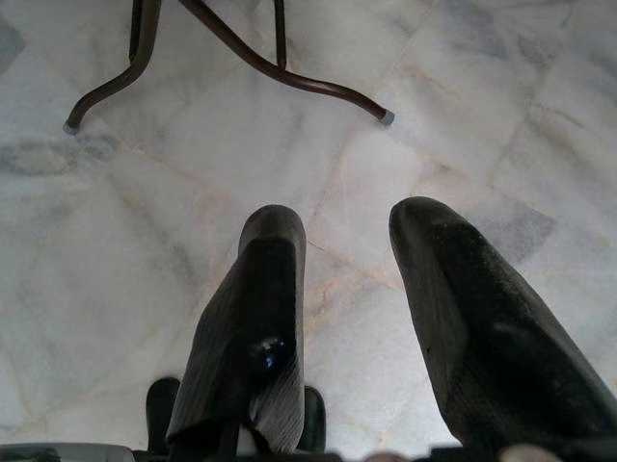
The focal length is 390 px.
Question: in the picture how much farther away pixel (442,49) is than pixel (349,336)
(A) 80 mm
(B) 694 mm
(C) 165 mm
(D) 338 mm
Answer: (C)

Question: Farther one, pixel (337,405) or pixel (152,179)?
(A) pixel (152,179)
(B) pixel (337,405)
Answer: (A)

Question: Please verify whether the lens is less than 400 mm from pixel (41,161).
(A) No
(B) Yes
Answer: (A)

Question: Work out how far pixel (285,164) is from the camera's viewpoint.
(A) 161 mm
(B) 75 mm
(C) 345 mm
(D) 738 mm
Answer: (D)

Question: If I'm looking through this camera, how far away is pixel (384,319)?
(A) 654 mm
(B) 400 mm
Answer: (A)

Question: How far from pixel (285,164) is pixel (384,319)?
(A) 337 mm
(B) 675 mm
(C) 1354 mm
(D) 168 mm
Answer: (A)

